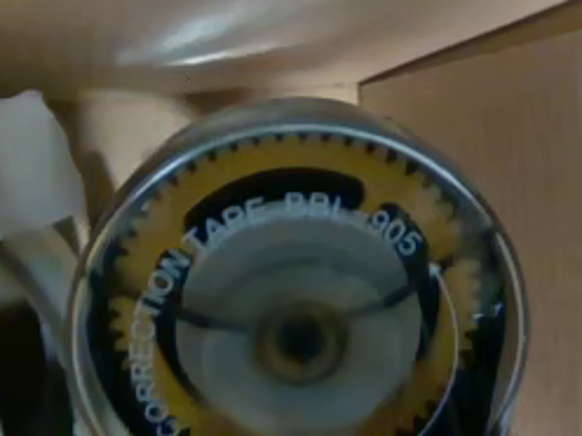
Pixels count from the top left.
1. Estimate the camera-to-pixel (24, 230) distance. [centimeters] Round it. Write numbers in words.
ten centimetres
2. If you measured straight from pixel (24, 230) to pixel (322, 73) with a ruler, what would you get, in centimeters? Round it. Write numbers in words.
eight centimetres
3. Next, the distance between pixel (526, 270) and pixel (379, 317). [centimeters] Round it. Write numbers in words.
five centimetres
